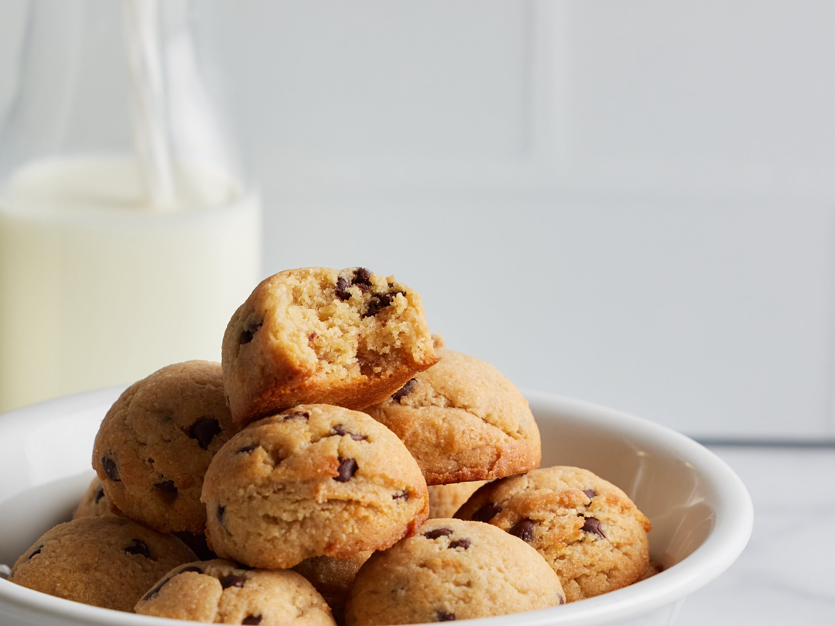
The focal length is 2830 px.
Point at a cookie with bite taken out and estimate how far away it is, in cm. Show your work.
Position in the image: (323, 341)
Endpoints: (223, 363), (426, 321)
Span in the image = sqrt((426 - 223)^2 + (363 - 321)^2) = 207 px
True span: about 3.7 cm
Distance from the camera = focal length * true span / span in the image = 2830 * 3.7 / 207 = 50.6 cm
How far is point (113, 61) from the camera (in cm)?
66.2
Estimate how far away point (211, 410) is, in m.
0.519
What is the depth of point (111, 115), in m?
0.668
